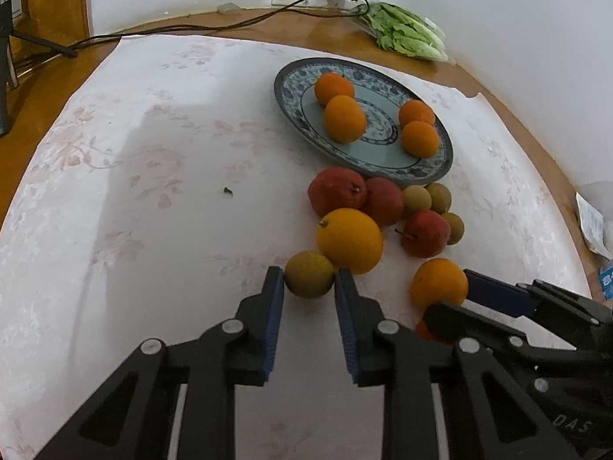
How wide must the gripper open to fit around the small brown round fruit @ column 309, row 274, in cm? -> 2.3cm
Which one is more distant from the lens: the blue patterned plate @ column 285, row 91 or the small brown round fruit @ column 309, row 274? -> The blue patterned plate
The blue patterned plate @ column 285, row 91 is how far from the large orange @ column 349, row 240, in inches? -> 5.9in
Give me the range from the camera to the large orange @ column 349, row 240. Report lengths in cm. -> 12.7cm
